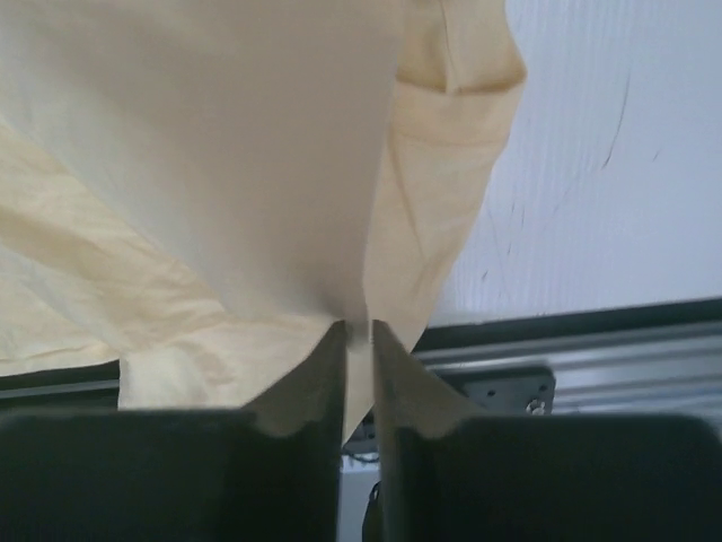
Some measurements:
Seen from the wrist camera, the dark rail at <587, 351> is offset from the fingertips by 17.2 cm to the right.
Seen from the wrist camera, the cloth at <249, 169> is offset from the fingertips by 6.0 cm to the left.
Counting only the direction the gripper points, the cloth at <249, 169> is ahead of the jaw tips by 11.6 cm.
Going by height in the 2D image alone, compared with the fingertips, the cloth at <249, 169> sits higher.
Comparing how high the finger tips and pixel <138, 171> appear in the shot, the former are lower.
